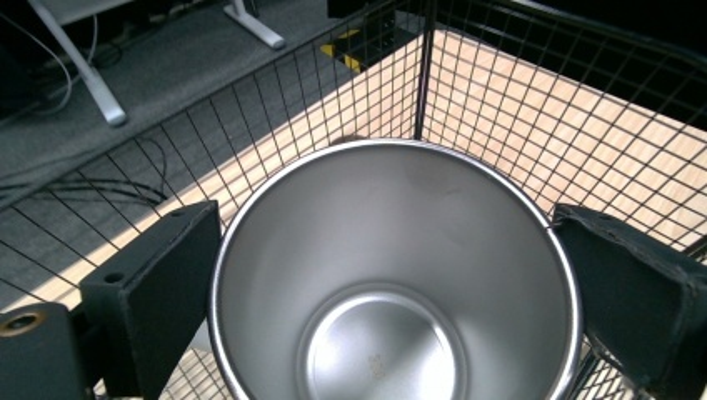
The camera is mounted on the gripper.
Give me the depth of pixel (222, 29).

1.782 metres

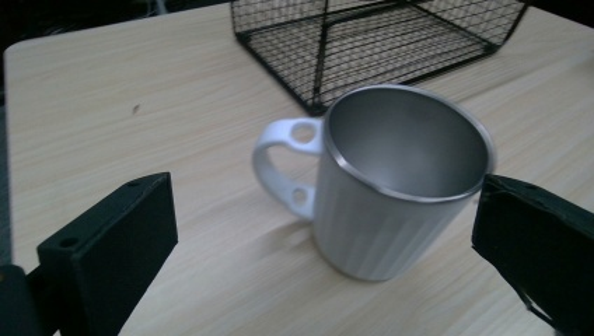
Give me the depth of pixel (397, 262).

0.179 metres

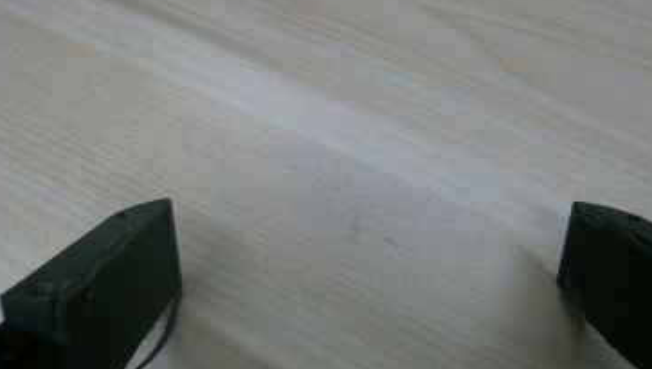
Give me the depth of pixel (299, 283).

0.100 metres

